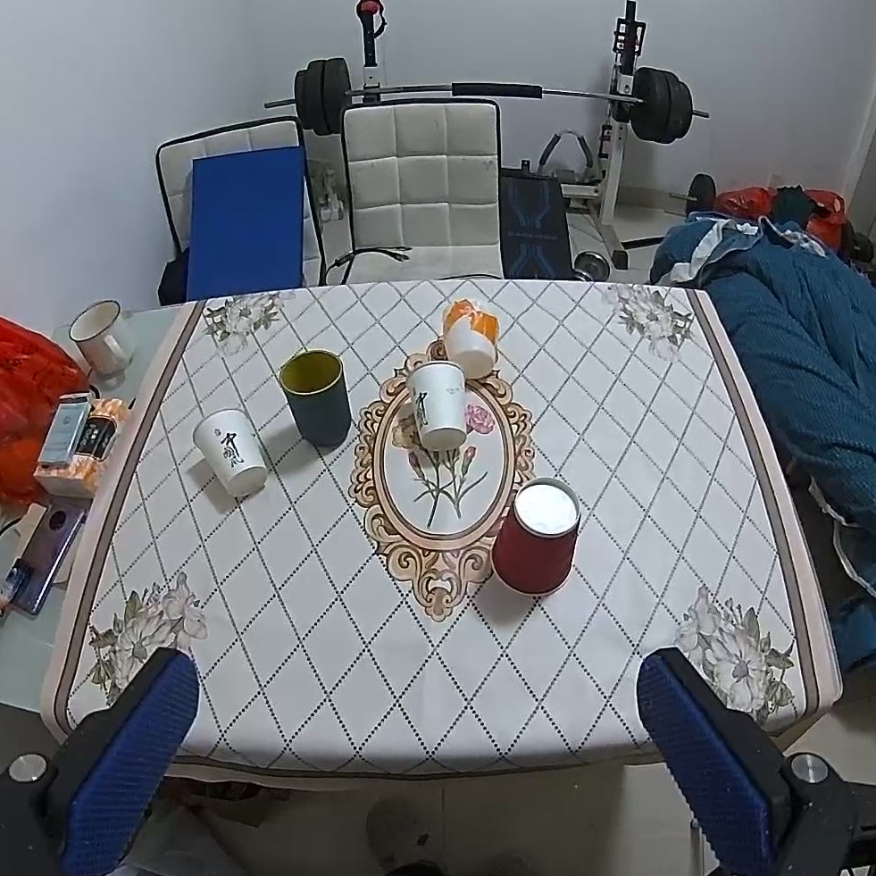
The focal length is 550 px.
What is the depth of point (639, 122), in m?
1.621
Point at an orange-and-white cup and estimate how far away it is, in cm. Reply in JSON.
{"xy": [471, 334], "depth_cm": 64.5}
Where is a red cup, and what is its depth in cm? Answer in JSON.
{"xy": [538, 535], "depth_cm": 45.4}
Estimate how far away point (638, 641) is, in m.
0.495
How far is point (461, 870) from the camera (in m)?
0.913
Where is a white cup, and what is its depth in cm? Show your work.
Pixel: (439, 406)
Endpoints: (431, 361), (452, 451)
Apparent size = √((452 - 431)² + (451 - 361)²) = 92 px
Actual size ≈ 10.6 cm
Depth = focal length · actual size / apparent size = 550 · 10.6 / 92 = 63.4 cm
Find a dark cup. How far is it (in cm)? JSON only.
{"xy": [316, 396], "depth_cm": 56.1}
